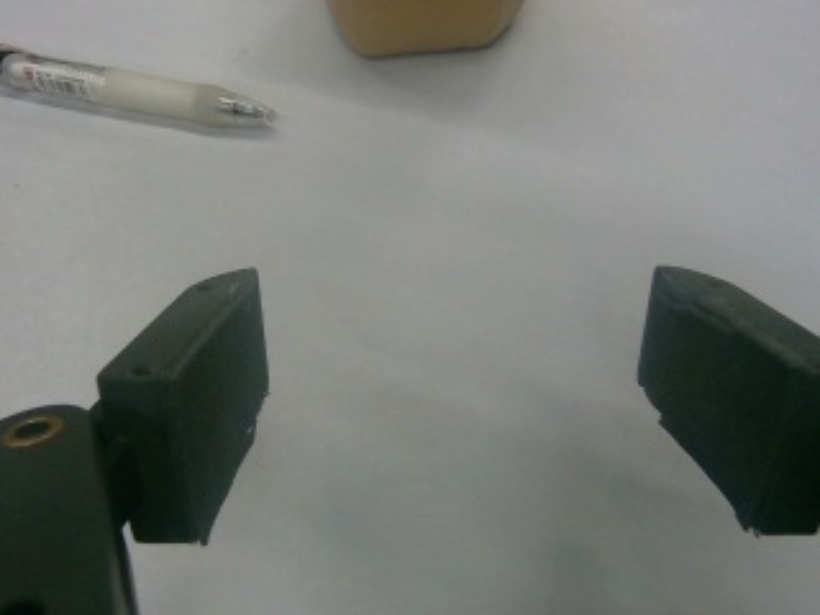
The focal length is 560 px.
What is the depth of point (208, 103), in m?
0.165
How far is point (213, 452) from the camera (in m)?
0.075
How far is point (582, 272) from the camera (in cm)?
14.1
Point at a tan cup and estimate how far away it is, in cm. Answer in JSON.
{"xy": [385, 26], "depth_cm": 17.1}
